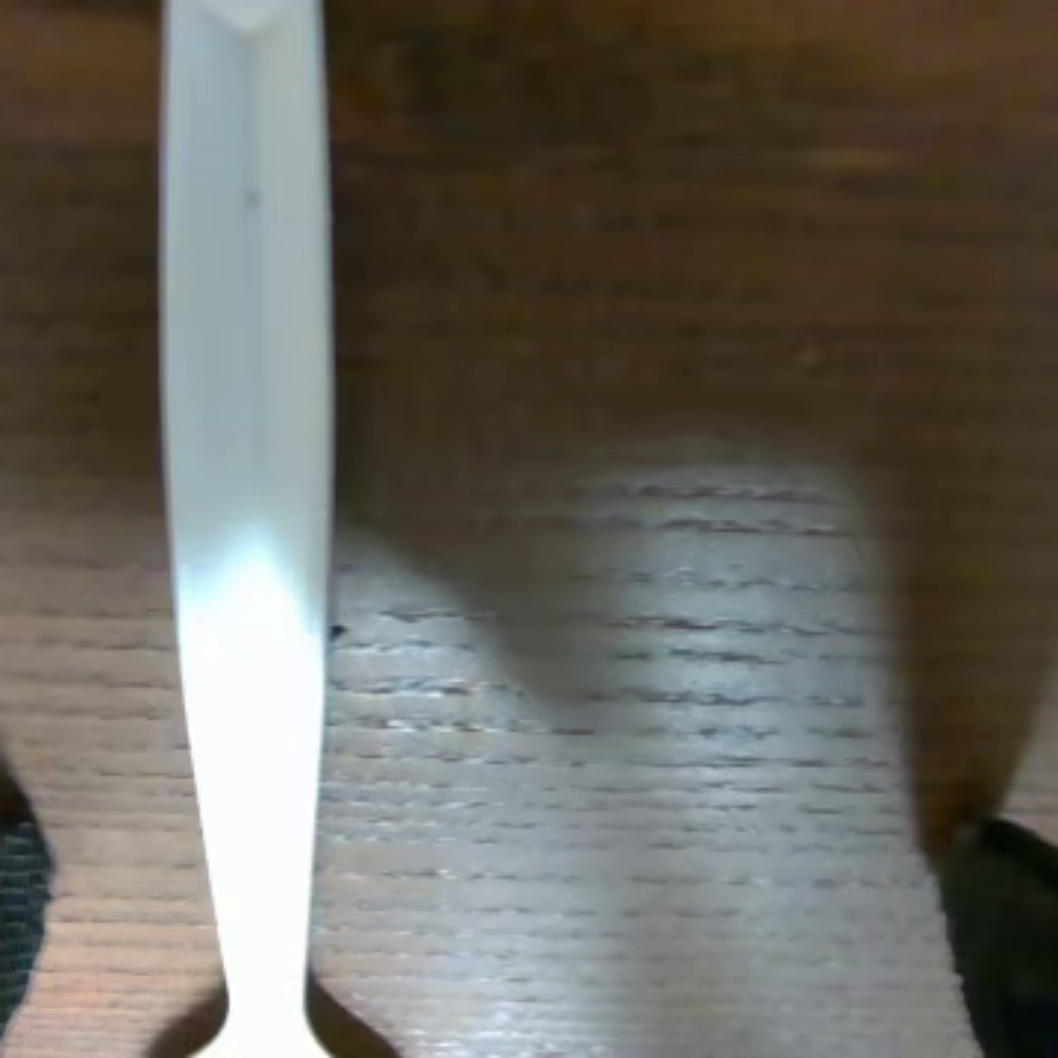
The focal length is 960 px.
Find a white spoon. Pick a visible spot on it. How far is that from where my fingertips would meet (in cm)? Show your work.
Where the fingertips would meet: at (472, 869), depth ≈ 9.5 cm
White spoon: at (245, 127), depth ≈ 5.8 cm
Ahead = object depth − fingertip depth = 5.8 − 9.5 = -3.7 cm
Right of the fingertips ≈ -1.3 cm
Down from the fingertips ≈ -5.8 cm
Straight-line distance = √(ahead² + right² + down²) = √((-3.7)² + (-1.3)² + (-5.8)²) = 7.0 cm
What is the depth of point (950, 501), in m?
0.073
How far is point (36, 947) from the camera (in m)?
0.098
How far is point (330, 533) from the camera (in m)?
0.074
